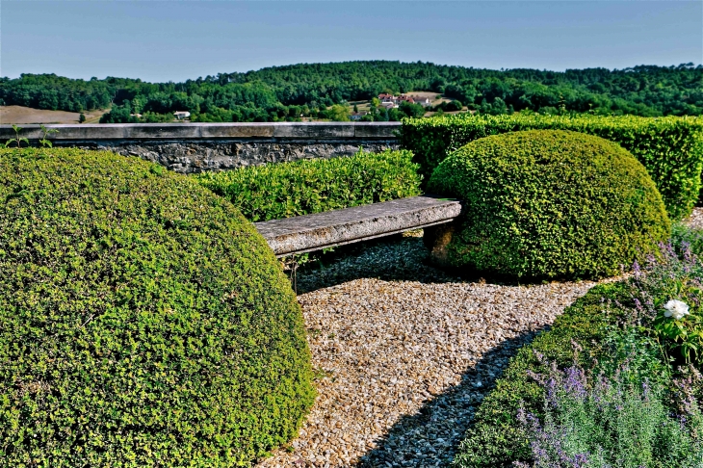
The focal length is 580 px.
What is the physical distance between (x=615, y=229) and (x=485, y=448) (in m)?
3.87

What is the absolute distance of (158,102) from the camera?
38.0 ft

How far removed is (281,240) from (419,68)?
17.1 m

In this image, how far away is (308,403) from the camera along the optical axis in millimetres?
3604

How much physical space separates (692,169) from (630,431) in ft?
24.0

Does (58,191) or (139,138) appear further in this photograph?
(139,138)

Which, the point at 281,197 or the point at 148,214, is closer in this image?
the point at 148,214

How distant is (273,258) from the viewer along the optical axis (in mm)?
3490

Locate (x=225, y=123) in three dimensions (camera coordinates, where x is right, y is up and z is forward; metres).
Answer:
(-1.89, 1.66, 8.71)

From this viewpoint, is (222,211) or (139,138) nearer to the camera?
(222,211)

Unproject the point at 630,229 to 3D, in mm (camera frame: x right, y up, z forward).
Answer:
(2933, 46, 6082)

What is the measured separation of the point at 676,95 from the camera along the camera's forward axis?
16.1 metres

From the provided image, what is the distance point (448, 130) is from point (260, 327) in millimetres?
6257

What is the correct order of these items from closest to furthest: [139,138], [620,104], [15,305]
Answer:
1. [15,305]
2. [139,138]
3. [620,104]

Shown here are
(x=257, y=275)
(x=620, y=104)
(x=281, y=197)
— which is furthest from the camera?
(x=620, y=104)

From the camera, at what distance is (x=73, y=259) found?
2768mm

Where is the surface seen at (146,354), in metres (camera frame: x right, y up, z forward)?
(-0.98, -0.58, 2.76)

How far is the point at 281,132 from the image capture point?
8.66m

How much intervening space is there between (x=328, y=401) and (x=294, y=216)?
2.66 m

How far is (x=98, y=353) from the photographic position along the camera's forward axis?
105 inches

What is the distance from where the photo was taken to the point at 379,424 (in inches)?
147

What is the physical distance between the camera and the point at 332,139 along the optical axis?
29.3 ft

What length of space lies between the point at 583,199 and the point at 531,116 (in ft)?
14.0
